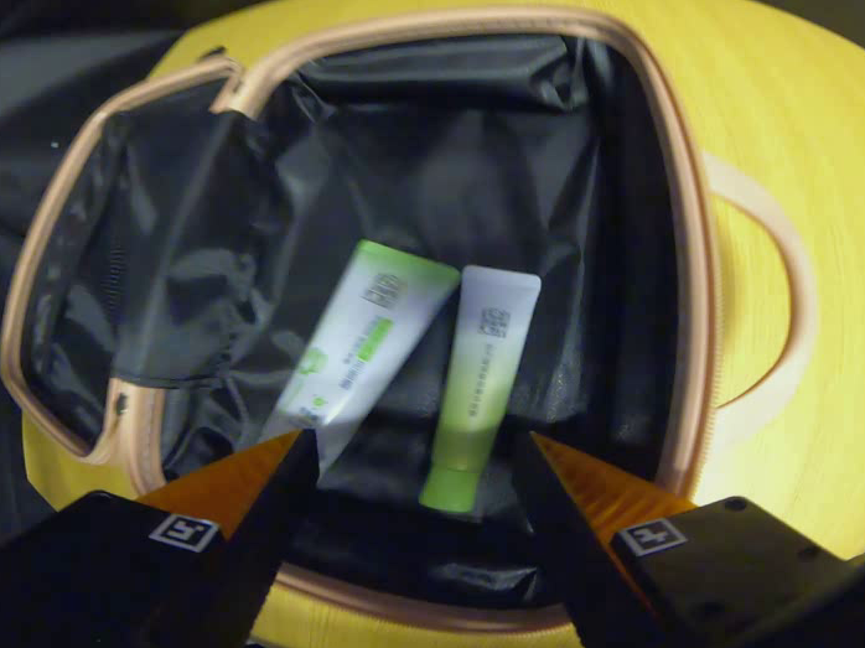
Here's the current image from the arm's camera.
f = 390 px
- measured distance the green-capped tube at (x=482, y=377) to the white-and-green tube at (x=363, y=346): 5.5 centimetres
- the green-capped tube at (x=482, y=377) distance from lens: 15.8 centimetres
- the green-capped tube at (x=482, y=377) physical width: 2.8 centimetres
- the white-and-green tube at (x=363, y=346) camera range: 17.4 centimetres
